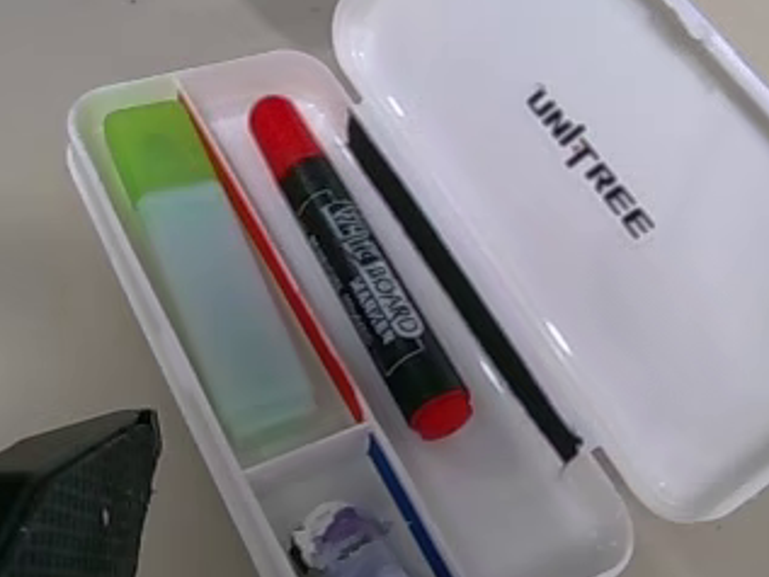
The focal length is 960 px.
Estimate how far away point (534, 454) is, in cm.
26.3
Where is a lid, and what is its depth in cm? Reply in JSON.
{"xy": [690, 270], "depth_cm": 24.7}
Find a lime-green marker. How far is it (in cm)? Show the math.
Pixel: (219, 299)
Edges: (166, 288), (252, 249)
Apparent size = sqrt((252 - 166)^2 + (288 - 249)^2) = 94 px
Actual size ≈ 2.7 cm
Depth = focal length * actual size / apparent size = 960 * 2.7 / 94 = 27.6 cm
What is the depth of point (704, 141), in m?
0.24
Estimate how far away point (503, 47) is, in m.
0.29
